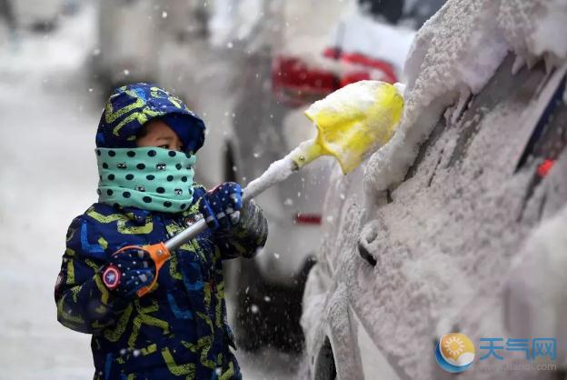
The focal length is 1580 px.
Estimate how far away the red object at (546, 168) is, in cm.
282.7
